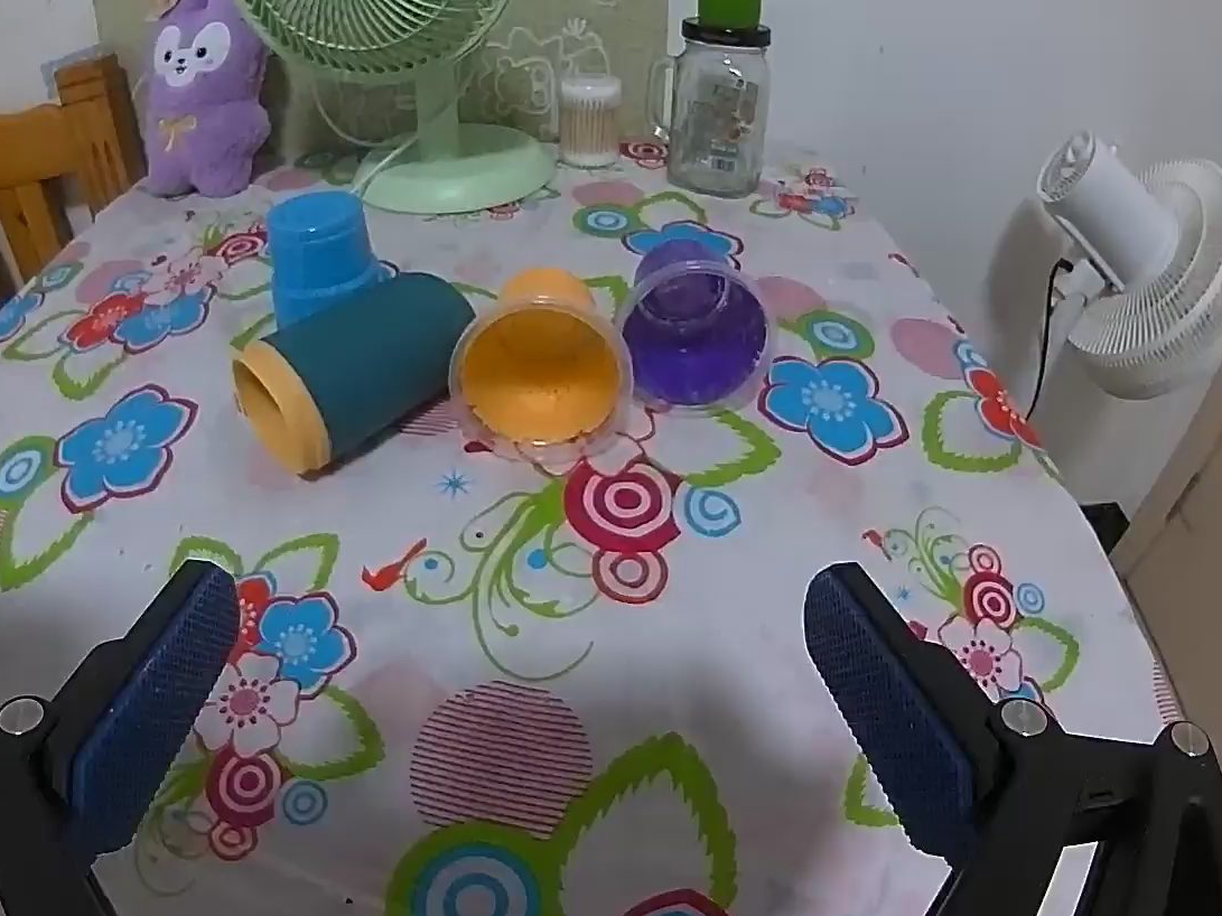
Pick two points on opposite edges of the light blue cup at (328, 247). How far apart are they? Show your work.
Real size ≈ 5.4 cm
Edges: (272, 268), (368, 234)
Size in the image = √((368 − 272)² + (268 − 234)²) = 102 px
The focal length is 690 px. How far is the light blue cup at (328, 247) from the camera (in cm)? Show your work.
Depth = focal length × real size ÷ size in the image = 690 × 5.4 ÷ 102 = 36.5 cm
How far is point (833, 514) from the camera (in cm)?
27.3
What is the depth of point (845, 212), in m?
0.522
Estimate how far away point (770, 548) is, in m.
0.261
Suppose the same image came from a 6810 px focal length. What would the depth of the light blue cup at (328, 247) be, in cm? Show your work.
Depth = focal length × real size ÷ size in the image = 6810 × 5.4 ÷ 102 = 360.5 cm
